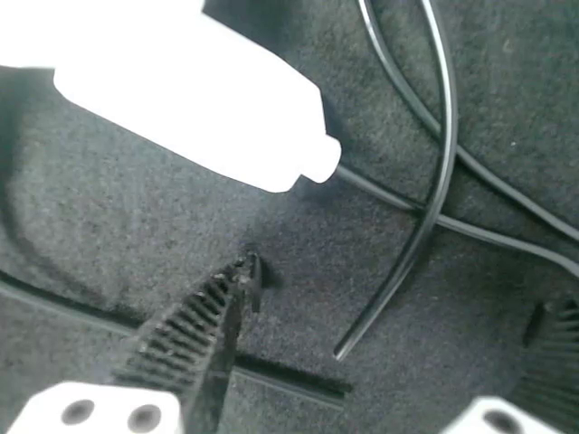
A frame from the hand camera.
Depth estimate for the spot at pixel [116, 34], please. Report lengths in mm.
70mm or so.

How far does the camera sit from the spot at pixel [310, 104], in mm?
Somewhere near 84mm.

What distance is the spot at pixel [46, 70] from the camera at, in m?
I'd say 0.101m.

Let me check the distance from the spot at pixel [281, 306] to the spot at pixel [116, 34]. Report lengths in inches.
About 3.2in apart.

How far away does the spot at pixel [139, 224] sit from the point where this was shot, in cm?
11.2cm.

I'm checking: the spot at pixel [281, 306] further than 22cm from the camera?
No

